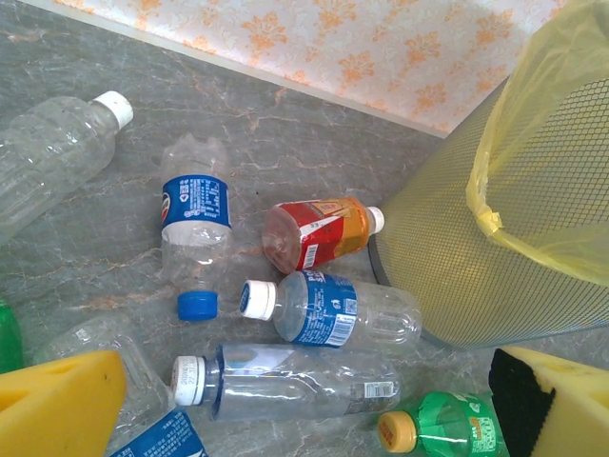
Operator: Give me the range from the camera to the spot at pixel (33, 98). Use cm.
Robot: 33.6 cm
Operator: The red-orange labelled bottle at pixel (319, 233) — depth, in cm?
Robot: 33.1 cm
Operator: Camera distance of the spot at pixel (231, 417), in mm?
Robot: 256 mm
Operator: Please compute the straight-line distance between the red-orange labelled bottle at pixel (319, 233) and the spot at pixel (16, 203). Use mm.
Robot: 223 mm
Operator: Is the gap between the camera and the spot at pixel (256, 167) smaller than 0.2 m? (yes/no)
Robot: no
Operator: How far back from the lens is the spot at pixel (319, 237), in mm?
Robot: 331 mm
